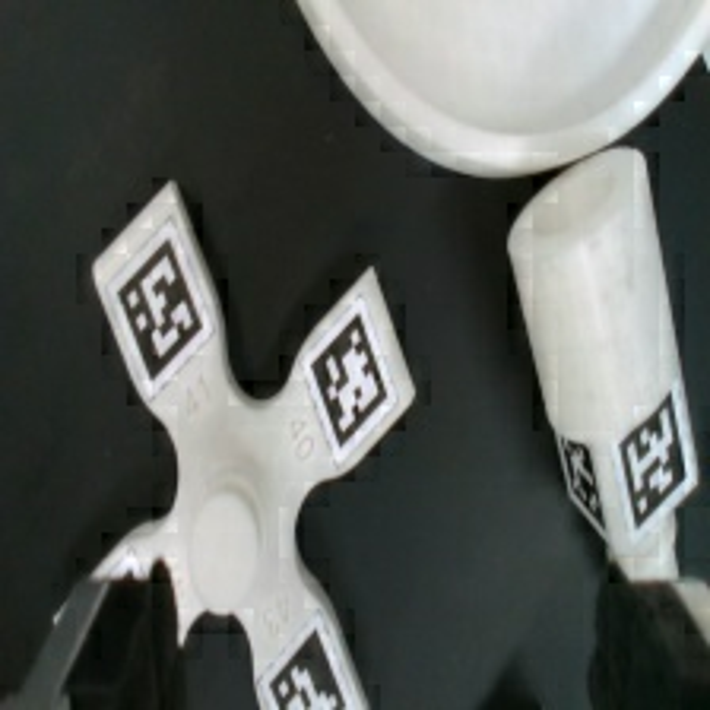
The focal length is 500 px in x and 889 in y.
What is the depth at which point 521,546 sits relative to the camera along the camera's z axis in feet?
0.66

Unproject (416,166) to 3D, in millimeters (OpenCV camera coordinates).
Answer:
(21, -39, 188)

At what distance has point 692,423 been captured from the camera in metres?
0.20

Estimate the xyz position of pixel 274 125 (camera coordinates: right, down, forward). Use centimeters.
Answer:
(-3.1, -4.6, 18.2)

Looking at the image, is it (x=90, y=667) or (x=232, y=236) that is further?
(x=232, y=236)

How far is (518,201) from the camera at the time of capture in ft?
0.63

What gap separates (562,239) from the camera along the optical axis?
0.16 metres

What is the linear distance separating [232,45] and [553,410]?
0.13m

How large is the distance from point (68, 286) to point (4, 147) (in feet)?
0.11

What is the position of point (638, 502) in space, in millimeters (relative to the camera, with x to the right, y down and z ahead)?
(92, 28, 167)

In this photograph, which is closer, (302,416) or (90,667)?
(90,667)

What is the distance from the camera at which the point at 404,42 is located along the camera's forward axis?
18.3cm

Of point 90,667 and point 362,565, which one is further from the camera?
point 362,565

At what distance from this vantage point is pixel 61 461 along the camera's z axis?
181 mm

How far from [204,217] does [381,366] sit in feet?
0.23

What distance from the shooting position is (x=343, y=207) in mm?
186

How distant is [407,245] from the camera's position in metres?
0.19

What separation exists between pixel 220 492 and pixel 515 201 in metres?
0.12

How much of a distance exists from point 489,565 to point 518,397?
0.04 m

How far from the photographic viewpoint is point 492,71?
0.19 m
